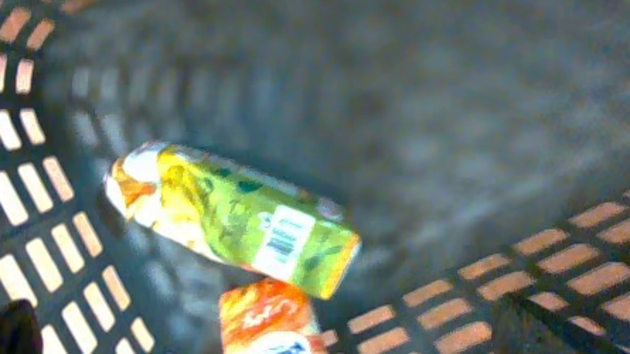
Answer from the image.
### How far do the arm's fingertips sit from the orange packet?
~0.153 m.

